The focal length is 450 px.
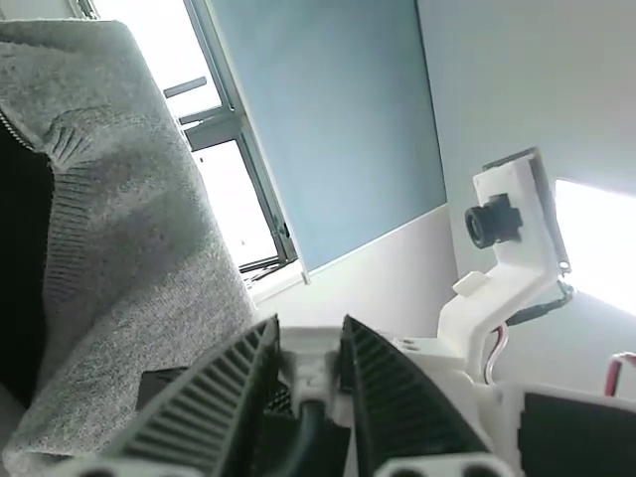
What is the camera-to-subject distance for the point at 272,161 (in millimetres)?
2416

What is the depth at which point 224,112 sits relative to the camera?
93.58 inches

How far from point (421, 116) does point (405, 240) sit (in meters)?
0.846

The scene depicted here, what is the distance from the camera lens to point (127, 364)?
14.65 inches

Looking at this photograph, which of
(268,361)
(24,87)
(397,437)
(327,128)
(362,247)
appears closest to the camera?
(397,437)

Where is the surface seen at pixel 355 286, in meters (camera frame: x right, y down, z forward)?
(0.245, 0.316, 3.007)

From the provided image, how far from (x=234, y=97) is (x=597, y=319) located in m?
2.035

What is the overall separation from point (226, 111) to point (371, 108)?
0.768m

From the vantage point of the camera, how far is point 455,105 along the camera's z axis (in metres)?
2.268

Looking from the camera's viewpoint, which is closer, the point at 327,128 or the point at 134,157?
the point at 134,157

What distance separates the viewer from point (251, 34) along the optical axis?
2091 millimetres

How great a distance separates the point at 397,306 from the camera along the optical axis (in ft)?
10.402

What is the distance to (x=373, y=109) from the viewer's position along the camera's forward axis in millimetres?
2389

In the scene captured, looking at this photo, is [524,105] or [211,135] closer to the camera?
[524,105]

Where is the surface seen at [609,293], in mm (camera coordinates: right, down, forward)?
(1216, 226, 1883)

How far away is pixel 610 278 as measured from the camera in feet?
6.059

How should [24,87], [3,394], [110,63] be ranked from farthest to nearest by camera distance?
[3,394], [110,63], [24,87]

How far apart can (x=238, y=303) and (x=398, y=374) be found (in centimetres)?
34.6

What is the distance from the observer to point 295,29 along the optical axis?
2.135 m

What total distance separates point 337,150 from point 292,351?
2396mm

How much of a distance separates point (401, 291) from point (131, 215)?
2.849 m

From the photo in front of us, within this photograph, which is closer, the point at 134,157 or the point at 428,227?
the point at 134,157

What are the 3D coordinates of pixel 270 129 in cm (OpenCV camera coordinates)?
(-24.9, -57.1, 232.9)
